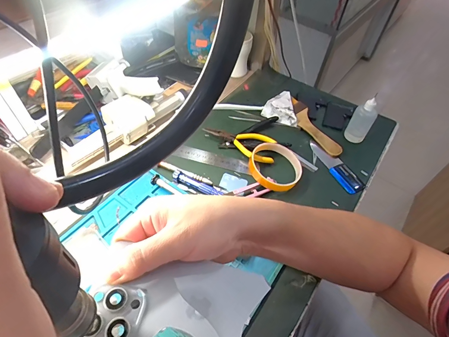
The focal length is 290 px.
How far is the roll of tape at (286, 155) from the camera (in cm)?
45.1
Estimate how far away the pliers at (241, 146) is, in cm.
49.0
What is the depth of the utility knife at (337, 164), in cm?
48.1
